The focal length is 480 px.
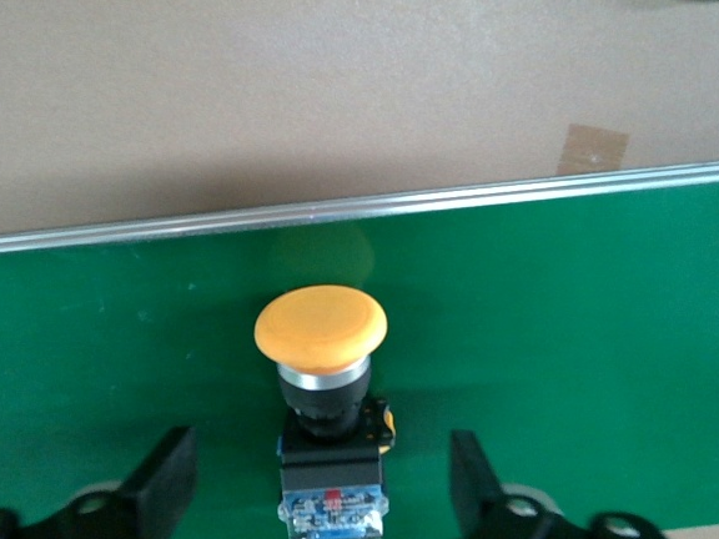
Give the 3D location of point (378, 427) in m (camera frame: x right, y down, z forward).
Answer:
(0.006, 0.053, 0.162)

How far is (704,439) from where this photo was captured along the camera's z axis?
0.624ft

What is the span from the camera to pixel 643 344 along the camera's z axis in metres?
0.175

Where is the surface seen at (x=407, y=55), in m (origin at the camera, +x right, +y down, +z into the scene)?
(0.020, -0.090, 0.203)

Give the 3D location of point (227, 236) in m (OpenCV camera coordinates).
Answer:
(-0.042, -0.010, 0.153)

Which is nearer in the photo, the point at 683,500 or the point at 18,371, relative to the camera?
the point at 18,371

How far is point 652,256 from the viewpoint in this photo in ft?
0.538

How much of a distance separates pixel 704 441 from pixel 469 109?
0.545ft

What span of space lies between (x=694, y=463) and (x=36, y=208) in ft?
0.987

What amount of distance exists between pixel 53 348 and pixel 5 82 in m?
0.118

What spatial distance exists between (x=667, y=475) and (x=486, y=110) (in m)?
0.170

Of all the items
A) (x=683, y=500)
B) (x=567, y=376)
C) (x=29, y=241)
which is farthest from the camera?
(x=683, y=500)

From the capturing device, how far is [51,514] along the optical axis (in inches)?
7.20

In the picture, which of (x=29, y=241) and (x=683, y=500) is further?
(x=683, y=500)

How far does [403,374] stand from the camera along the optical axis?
6.83 inches

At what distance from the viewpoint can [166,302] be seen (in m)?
0.160

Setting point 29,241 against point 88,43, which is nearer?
point 29,241

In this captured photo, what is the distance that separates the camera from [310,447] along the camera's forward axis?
0.511ft

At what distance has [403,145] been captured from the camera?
215 mm

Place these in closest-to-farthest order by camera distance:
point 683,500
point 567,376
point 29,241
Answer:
point 29,241
point 567,376
point 683,500

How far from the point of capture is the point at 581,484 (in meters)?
0.194

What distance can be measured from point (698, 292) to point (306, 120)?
16.5cm

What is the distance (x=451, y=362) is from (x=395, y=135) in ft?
0.336
